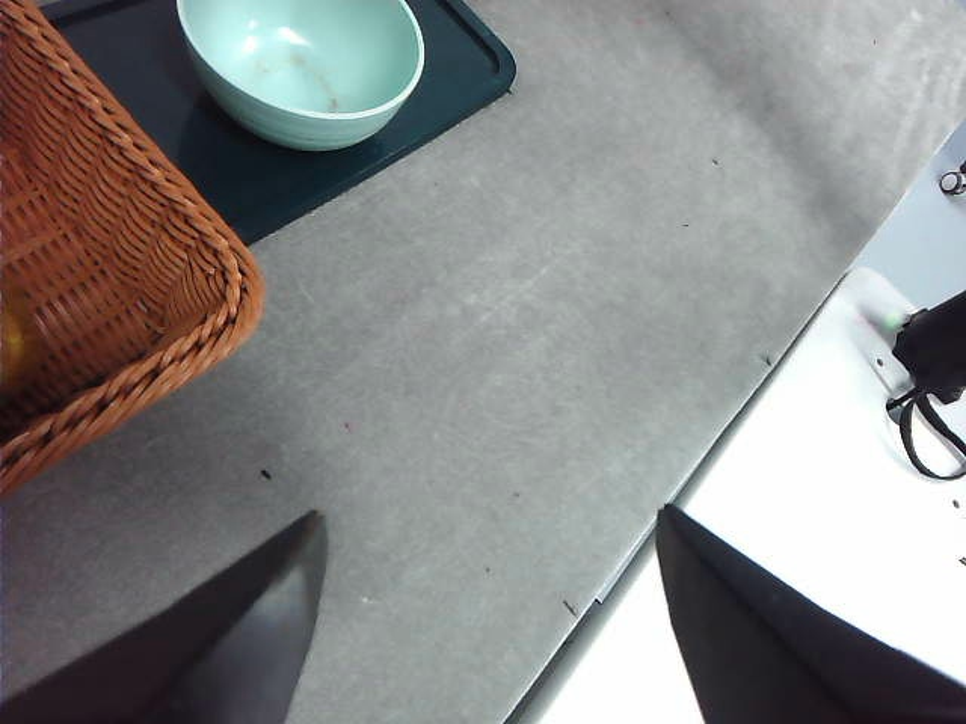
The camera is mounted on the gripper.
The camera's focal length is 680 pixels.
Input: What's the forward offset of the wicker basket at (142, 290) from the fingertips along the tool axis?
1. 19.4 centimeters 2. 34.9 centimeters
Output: 1
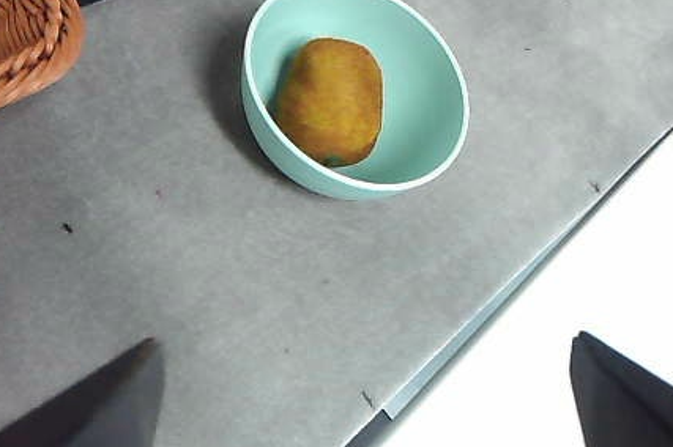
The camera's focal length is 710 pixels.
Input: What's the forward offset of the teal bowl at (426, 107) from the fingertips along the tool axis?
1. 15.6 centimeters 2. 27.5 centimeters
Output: 2
